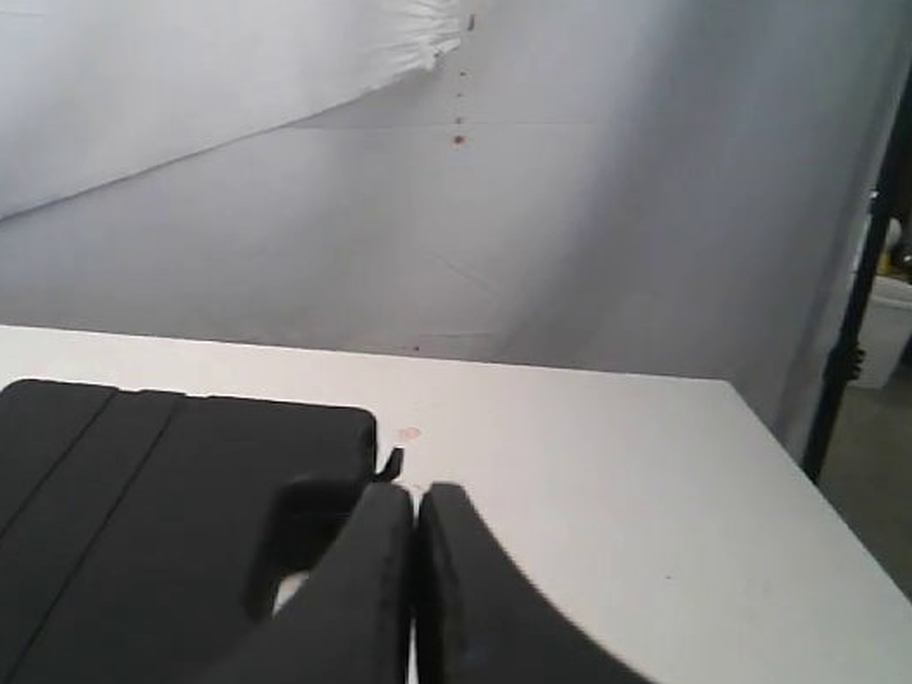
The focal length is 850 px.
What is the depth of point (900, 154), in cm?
91.3
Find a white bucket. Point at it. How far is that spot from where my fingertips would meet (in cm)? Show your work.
Where the fingertips would meet: pixel (415, 589), depth ~ 12.0 cm
White bucket: pixel (897, 304), depth ~ 240.1 cm
Ahead = object depth - fingertip depth = 240.1 - 12.0 = 228.1 cm
Right of the fingertips ~ 137.8 cm
Down from the fingertips ~ -16.6 cm
Straight-line distance = sqrt(ahead**2 + right**2 + down**2) = sqrt(228.1**2 + 137.8**2 + (-16.6)**2) = 267.0 cm
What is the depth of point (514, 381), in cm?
68.6
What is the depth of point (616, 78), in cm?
89.9
